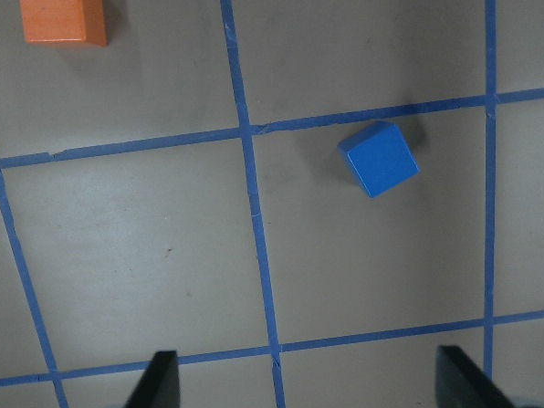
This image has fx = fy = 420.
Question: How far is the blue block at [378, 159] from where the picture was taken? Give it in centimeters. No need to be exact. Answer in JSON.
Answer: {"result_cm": 37}

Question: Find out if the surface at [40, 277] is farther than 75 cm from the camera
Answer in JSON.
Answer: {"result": false}

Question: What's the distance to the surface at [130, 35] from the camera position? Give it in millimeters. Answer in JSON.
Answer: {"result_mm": 383}

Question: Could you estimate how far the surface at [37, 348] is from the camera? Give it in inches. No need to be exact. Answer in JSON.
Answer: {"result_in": 18}

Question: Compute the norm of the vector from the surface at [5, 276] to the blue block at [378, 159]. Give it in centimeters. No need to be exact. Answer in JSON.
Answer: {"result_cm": 39}

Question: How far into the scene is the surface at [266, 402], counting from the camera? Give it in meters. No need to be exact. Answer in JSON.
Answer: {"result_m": 0.48}

